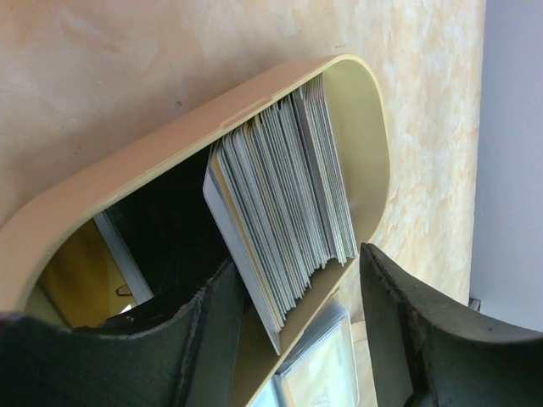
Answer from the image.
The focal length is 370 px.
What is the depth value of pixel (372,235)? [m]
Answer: Pixel (372,235) sits about 0.203 metres away.
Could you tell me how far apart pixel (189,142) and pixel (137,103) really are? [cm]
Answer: About 4.5 centimetres apart.
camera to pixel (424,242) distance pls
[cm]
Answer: Around 39.9 centimetres.
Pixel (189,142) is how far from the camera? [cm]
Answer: It's roughly 11.0 centimetres from the lens.
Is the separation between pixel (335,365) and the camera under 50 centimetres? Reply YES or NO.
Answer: YES
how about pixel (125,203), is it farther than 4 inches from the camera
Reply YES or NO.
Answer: YES
